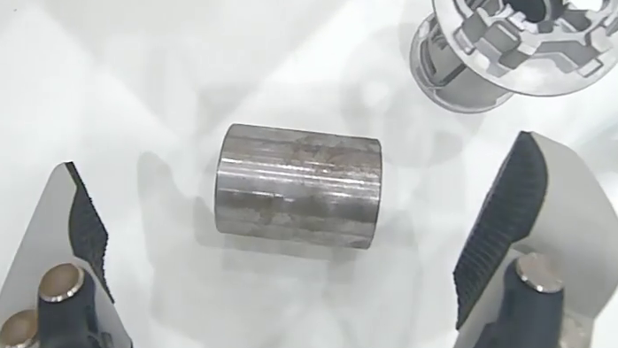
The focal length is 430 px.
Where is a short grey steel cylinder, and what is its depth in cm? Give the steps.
Pixel: (308, 187)
Edges: (216, 177), (380, 195)
Apparent size = √((380 − 216)² + (195 − 177)²) = 165 px
True size ≈ 5.0 cm
Depth = focal length × true size / apparent size = 430 × 5.0 / 165 = 13.0 cm
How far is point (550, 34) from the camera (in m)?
0.11
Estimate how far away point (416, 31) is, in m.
0.17
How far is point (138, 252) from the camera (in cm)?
16.4
